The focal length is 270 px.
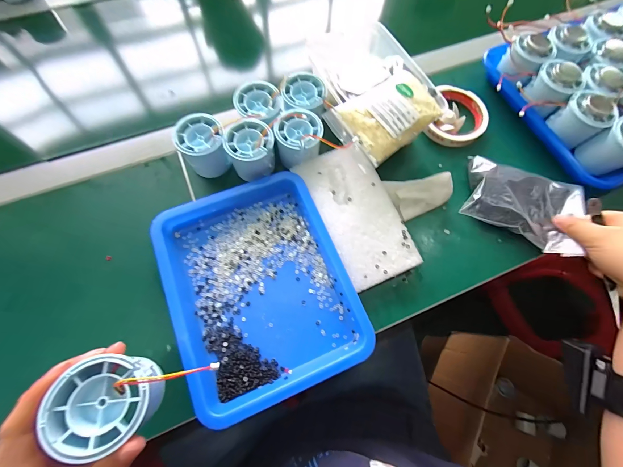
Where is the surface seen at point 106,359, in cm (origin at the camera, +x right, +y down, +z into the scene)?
(-13.0, 8.0, 17.2)

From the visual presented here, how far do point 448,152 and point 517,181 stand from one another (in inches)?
3.50

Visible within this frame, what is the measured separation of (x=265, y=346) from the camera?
27.6cm

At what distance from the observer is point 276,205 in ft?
1.079

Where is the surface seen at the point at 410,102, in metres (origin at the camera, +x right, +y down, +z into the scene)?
(0.107, -0.142, 0.292)

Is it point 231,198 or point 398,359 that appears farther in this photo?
point 398,359

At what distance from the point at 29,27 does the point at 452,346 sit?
42.85 inches

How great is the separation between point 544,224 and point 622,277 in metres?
0.085

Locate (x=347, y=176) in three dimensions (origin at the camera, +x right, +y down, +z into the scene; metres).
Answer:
(0.042, -0.067, 0.319)

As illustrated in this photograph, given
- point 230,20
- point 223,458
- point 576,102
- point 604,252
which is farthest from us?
point 230,20

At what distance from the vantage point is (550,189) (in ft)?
1.080

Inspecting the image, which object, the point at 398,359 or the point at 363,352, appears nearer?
the point at 363,352

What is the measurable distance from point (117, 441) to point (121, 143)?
15.52 inches

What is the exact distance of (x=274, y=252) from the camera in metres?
0.309

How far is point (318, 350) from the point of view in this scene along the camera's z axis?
0.910 ft

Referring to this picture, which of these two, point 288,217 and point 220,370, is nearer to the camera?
point 220,370

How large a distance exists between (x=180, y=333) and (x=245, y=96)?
0.894 feet

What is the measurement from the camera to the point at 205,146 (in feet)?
0.984

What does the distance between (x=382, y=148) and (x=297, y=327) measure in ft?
0.687

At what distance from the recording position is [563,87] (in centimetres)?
34.1

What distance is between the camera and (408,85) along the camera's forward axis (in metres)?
0.305

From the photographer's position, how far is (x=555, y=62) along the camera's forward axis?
349 mm

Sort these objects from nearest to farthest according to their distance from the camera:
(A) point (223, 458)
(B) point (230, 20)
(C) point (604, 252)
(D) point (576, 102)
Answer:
(C) point (604, 252) < (D) point (576, 102) < (A) point (223, 458) < (B) point (230, 20)
